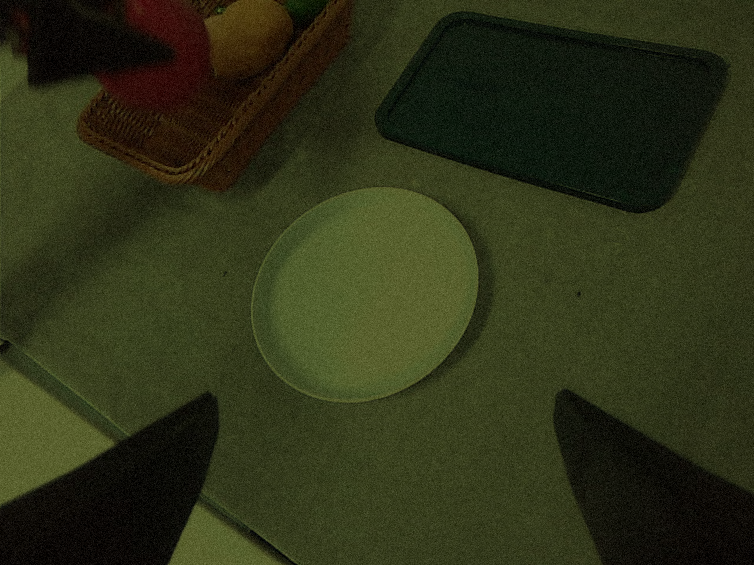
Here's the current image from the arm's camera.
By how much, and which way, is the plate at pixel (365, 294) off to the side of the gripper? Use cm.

1.7 cm to the left

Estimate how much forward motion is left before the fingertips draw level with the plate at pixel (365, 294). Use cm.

28.9 cm

